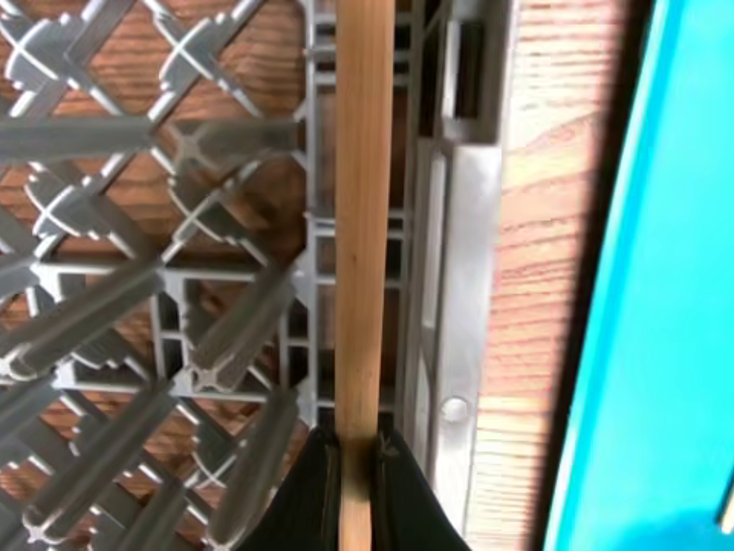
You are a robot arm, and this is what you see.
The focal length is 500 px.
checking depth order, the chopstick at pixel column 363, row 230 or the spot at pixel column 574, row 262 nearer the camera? chopstick at pixel column 363, row 230
